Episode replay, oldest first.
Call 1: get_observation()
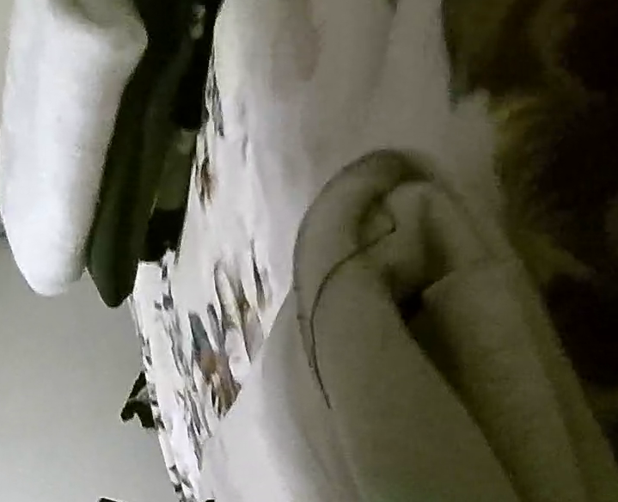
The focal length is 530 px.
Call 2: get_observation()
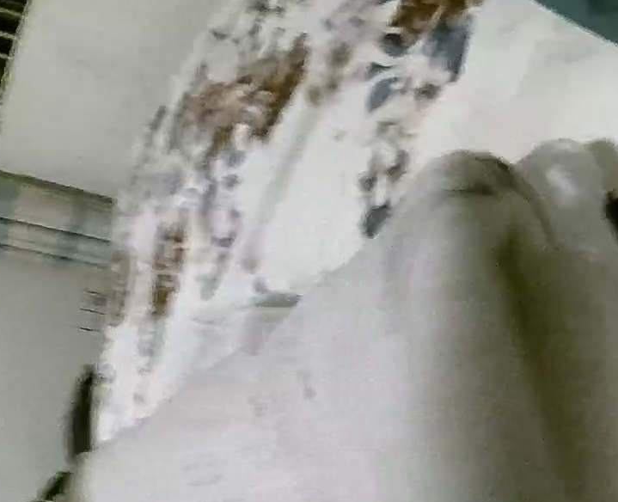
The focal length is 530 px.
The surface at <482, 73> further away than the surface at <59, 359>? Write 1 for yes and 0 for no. 0
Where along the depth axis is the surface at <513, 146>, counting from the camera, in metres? 0.203 m.
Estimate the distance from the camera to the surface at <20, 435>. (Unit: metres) 1.778 m.
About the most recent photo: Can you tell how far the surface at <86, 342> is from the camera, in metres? 2.076 m.
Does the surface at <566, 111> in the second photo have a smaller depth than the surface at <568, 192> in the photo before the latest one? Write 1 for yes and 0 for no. 0
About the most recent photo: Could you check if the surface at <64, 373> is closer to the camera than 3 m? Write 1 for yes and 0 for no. 1
